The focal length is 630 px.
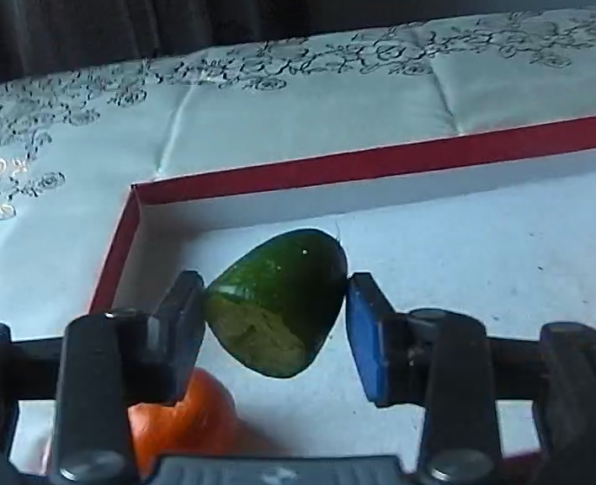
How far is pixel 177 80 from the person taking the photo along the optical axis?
1.776 feet

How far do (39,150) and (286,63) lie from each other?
22.7 cm

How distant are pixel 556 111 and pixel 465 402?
0.38 meters

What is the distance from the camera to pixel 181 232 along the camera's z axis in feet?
1.13

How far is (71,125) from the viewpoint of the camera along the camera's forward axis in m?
0.48

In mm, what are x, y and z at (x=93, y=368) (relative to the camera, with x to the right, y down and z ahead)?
(-30, 19, 89)

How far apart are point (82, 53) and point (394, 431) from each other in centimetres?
68.5

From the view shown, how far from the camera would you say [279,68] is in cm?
52.8

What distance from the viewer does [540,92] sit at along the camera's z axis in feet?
1.42

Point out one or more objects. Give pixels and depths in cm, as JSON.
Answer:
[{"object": "desk", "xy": [313, 87], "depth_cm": 48.3}]

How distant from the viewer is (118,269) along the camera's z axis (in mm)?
293

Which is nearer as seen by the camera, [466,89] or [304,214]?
[304,214]

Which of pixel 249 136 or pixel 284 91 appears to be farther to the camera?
pixel 284 91

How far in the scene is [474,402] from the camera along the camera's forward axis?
0.08 meters

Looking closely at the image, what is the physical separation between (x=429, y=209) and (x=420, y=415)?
0.13m

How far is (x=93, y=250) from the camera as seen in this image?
35.0 centimetres

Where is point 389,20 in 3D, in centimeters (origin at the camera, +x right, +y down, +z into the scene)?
(19.2, -45.4, 123.4)

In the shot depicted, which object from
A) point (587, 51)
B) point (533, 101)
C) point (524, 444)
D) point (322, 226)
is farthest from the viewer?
point (587, 51)
